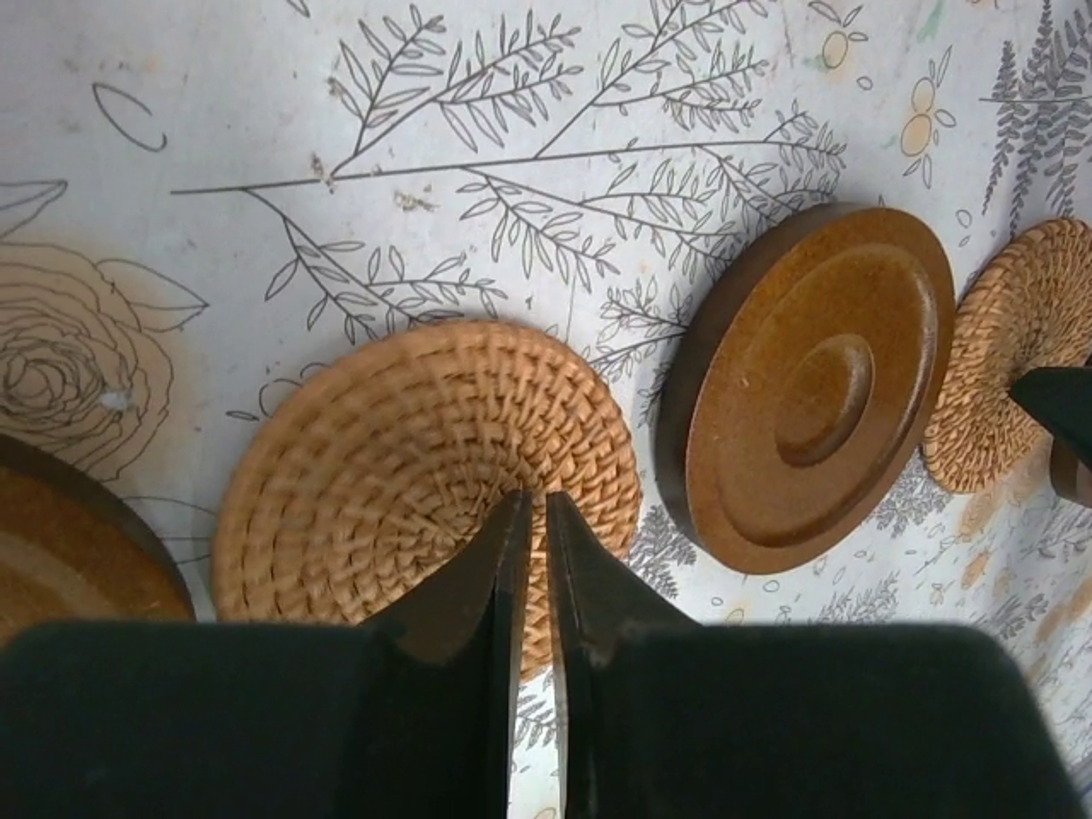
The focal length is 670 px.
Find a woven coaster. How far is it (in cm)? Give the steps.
Position in the image: (1026, 314)
Endpoints: (981, 488), (1054, 221)
Size in the image = √((1054 - 981)² + (488 - 221)²) = 277 px
Actual size ≈ 10.4 cm
Depth = focal length · actual size / size in the image = 670 · 10.4 / 277 = 25.2 cm
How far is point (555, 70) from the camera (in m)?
0.12
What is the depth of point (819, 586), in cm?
24.3
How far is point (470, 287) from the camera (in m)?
0.13
